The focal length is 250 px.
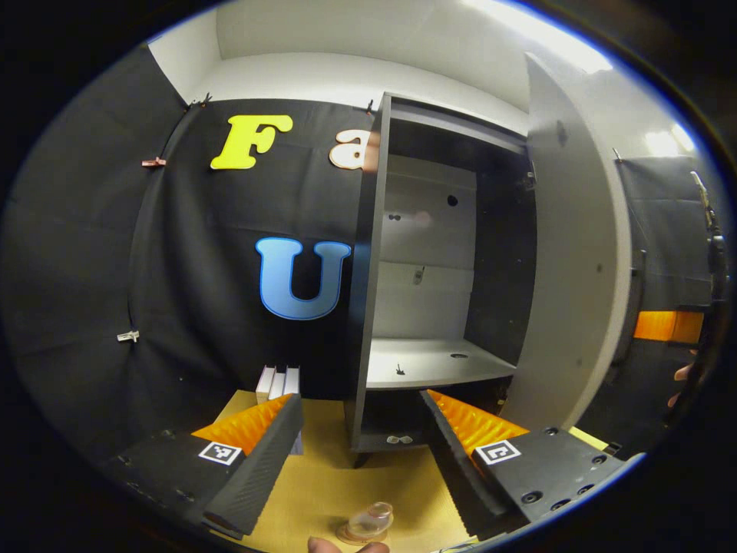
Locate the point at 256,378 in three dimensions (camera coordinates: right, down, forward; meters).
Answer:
(-0.408, 0.423, 0.759)

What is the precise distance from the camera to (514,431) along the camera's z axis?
3.12 inches

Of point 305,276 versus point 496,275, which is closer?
point 496,275

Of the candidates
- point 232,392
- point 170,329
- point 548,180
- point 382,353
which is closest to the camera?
point 548,180

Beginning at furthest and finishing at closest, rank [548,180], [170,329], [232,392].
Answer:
[232,392], [170,329], [548,180]

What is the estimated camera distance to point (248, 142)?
70.8cm

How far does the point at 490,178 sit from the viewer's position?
62.8cm

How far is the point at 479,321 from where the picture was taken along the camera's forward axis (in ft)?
2.13

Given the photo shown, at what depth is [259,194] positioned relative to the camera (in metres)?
0.73

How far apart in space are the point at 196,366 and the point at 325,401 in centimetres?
51.6

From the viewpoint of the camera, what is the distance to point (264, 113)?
0.72m

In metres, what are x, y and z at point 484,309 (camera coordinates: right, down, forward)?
(0.331, 0.103, 0.636)

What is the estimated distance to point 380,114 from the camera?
39.2 cm

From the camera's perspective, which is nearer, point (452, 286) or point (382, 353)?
point (382, 353)

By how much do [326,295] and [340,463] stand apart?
1.928ft

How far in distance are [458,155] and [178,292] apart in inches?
40.35

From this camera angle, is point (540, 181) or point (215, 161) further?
point (215, 161)

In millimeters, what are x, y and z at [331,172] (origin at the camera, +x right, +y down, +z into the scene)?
(-131, -427, 806)

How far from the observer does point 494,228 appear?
618 millimetres

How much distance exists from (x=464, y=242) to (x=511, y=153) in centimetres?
34.4

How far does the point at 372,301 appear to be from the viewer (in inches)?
14.87

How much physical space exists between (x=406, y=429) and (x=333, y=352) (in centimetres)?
41.4

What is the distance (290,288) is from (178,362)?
573mm
